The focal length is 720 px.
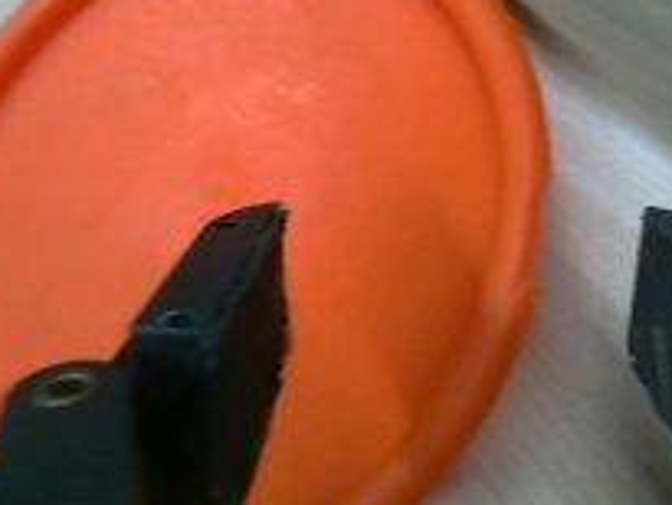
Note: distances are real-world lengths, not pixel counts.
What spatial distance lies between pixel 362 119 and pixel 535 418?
2.61 inches

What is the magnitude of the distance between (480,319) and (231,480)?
0.05m

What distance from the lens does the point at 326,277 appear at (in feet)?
0.47

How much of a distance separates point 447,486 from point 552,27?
93 mm

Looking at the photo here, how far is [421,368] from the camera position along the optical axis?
0.13 m

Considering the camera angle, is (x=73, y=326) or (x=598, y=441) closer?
(x=598, y=441)

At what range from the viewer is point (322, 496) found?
0.13 m

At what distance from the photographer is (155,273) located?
15.9 cm

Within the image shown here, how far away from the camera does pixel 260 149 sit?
0.510 ft

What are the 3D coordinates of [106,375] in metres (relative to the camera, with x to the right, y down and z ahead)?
(-0.021, 0.011, 0.069)

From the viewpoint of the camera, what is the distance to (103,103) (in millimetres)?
173

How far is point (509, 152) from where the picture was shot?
0.382 ft

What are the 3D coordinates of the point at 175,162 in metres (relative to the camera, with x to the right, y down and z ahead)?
(-0.036, -0.021, 0.163)

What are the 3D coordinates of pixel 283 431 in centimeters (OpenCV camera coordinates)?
(-1.0, 3.3, 13.8)

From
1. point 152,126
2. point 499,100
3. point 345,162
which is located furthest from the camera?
point 152,126

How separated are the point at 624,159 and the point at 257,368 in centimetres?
8.4

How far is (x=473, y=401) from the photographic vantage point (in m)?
0.11

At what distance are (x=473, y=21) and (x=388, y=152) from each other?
0.03 meters

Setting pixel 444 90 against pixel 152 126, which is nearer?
pixel 444 90

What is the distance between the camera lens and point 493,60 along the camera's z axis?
12.1 centimetres

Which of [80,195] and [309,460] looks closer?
[309,460]

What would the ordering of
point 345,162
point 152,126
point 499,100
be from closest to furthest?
point 499,100, point 345,162, point 152,126

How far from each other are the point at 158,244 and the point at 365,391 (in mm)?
60
